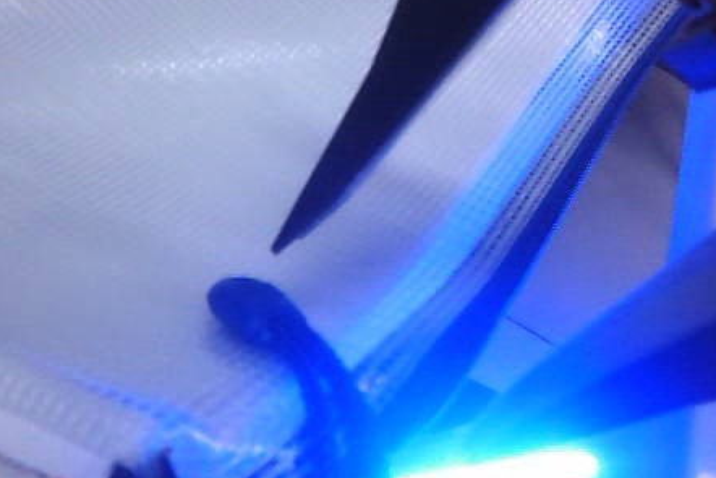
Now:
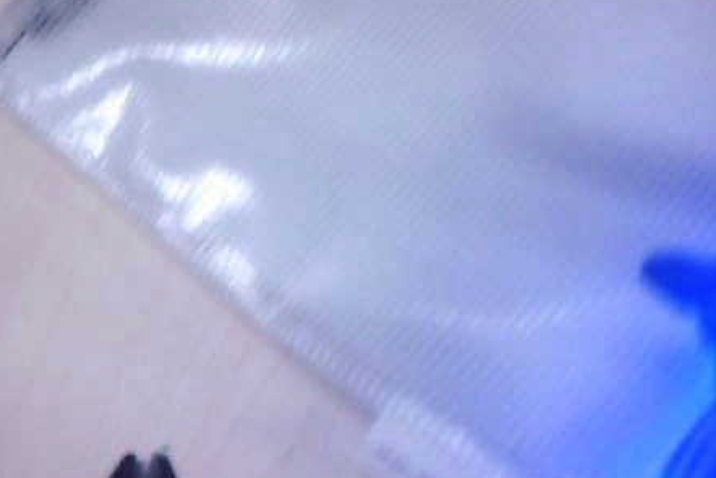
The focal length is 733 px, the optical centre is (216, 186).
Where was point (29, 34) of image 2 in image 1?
out of view
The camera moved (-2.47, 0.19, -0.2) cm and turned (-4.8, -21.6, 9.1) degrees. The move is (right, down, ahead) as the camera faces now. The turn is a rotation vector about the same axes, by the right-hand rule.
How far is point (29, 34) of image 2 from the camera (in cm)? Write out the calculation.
In image 1: out of view, so can't triangulate
Depth by eye ≈ 24.2 cm
